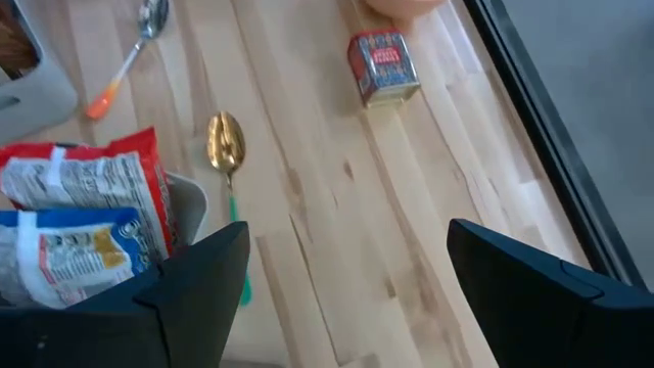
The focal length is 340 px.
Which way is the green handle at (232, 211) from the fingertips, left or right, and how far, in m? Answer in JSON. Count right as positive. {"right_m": -0.111}
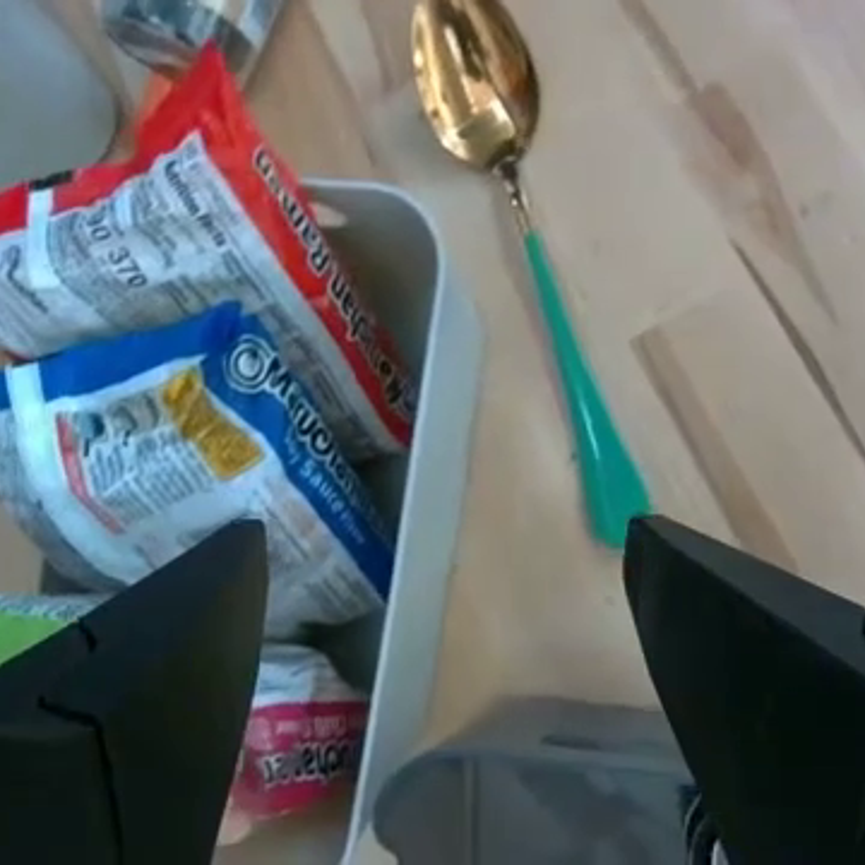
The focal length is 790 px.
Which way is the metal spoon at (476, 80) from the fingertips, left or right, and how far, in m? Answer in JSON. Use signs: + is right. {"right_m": 0.018}
